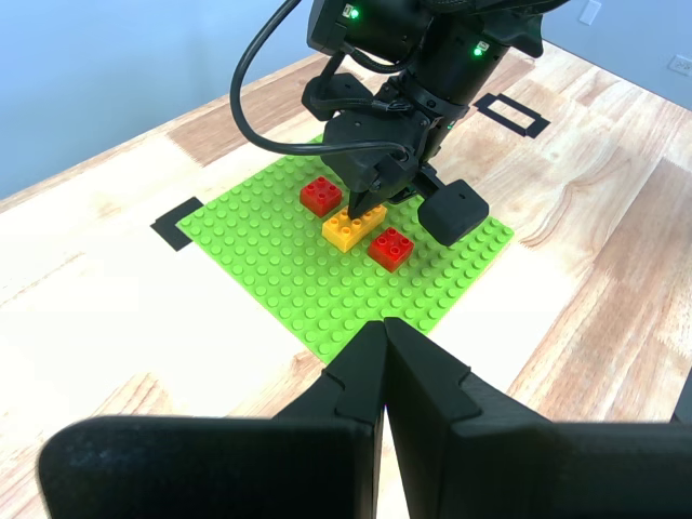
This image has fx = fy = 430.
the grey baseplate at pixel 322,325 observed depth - not found
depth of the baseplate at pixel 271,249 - 0.420 m
